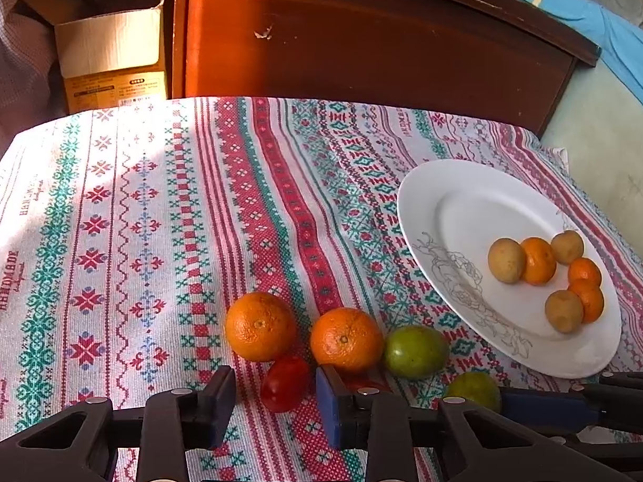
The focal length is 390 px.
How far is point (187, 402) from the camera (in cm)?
10.4
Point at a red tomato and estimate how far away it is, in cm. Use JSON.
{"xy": [284, 383], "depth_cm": 16.1}
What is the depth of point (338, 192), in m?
0.27
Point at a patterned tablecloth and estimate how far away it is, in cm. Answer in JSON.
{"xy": [131, 244], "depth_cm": 21.3}
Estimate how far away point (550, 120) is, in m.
0.40
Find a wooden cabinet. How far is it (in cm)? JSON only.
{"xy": [362, 39], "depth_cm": 29.6}
